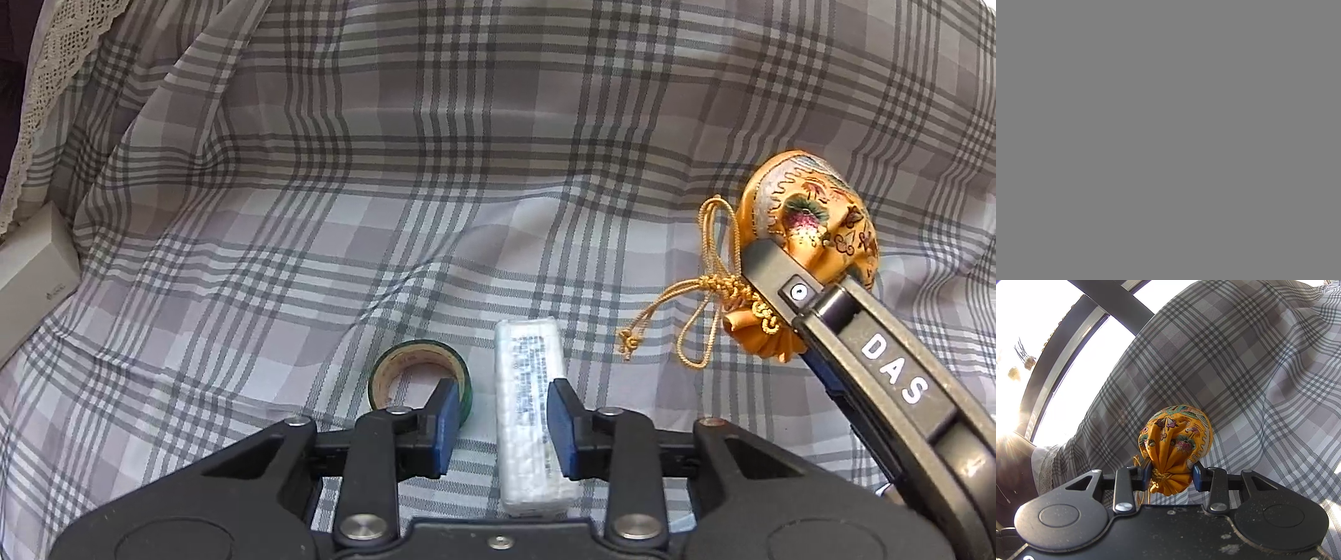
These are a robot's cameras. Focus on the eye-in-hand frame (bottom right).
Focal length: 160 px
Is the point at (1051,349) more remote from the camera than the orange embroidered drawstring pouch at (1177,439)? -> Yes
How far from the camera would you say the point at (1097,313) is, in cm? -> 38.2cm
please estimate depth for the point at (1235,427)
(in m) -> 0.231m
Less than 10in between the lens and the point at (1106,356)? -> No
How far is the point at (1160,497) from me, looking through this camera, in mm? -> 245mm
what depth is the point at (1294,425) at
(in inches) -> 5.9in
